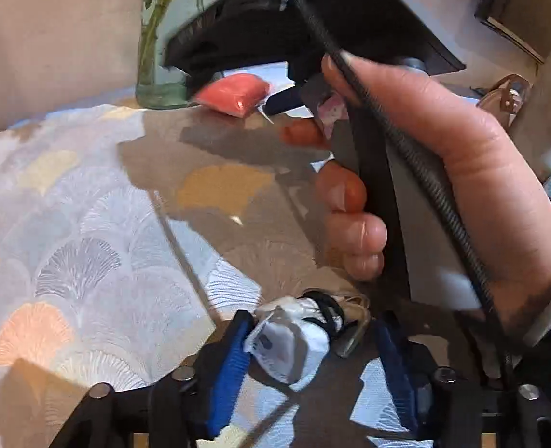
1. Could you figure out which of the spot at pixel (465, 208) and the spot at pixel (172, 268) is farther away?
the spot at pixel (172, 268)
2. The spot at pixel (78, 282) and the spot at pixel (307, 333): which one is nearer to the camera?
the spot at pixel (307, 333)
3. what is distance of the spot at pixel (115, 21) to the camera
0.22 m
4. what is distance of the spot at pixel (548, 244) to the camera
0.07 m
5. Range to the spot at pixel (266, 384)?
0.11 m
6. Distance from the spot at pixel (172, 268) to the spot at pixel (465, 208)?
0.13 m
